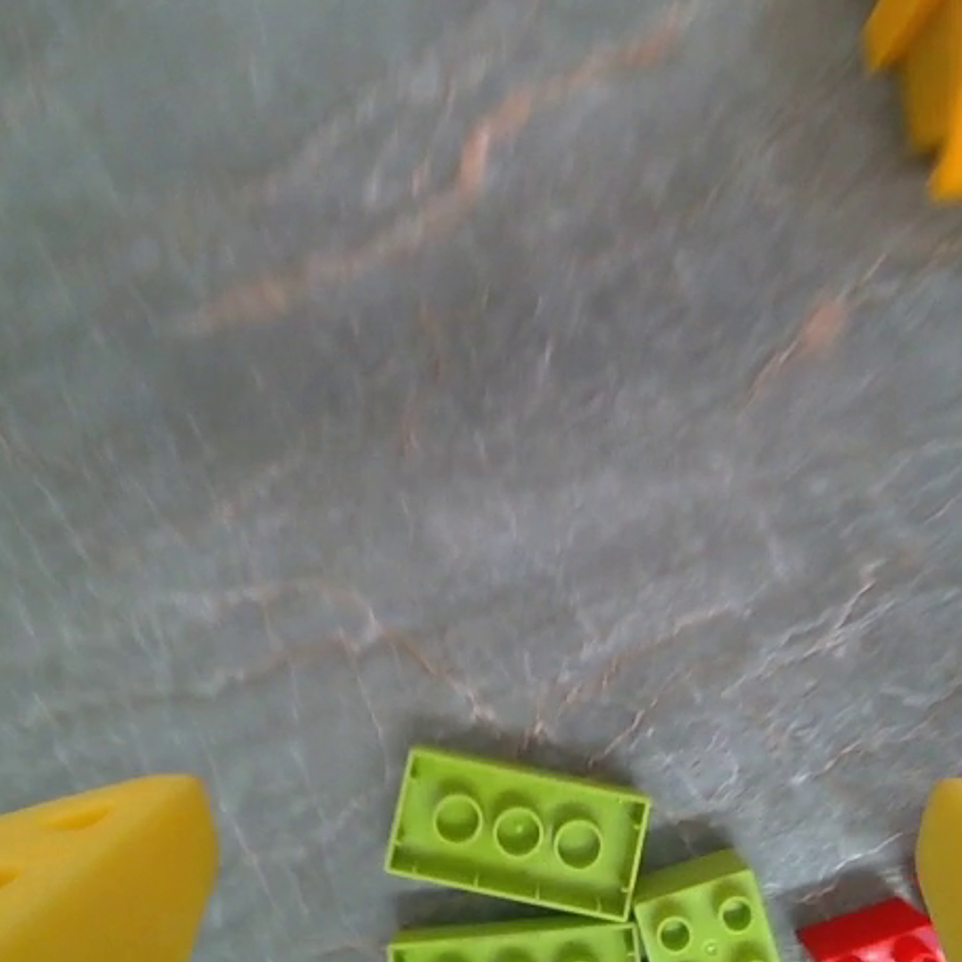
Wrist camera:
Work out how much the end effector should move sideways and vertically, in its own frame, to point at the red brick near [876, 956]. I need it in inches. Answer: 3.1 inches to the right, then 4.8 inches down
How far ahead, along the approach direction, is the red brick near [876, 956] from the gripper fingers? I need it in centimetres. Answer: approximately 7.1 centimetres
